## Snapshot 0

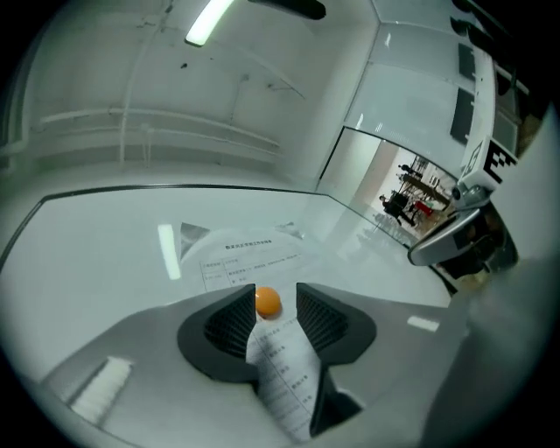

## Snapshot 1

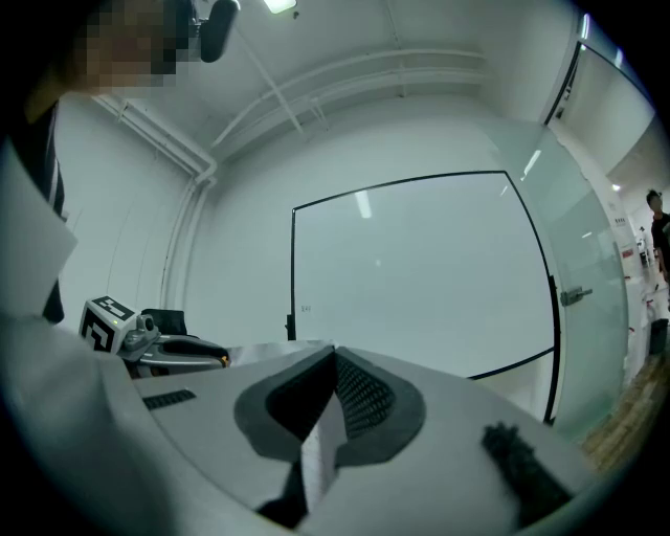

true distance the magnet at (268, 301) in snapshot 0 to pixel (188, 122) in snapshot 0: 2.13 m.
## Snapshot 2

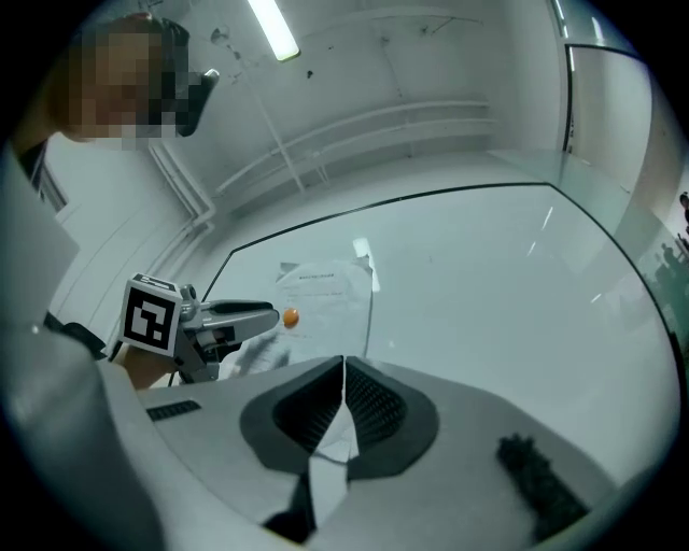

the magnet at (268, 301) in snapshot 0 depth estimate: 0.13 m.
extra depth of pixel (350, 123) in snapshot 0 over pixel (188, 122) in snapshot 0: 0.23 m.
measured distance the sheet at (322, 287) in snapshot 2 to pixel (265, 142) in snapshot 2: 2.32 m.
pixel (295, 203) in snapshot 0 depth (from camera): 0.45 m.
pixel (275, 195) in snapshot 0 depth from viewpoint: 0.44 m.
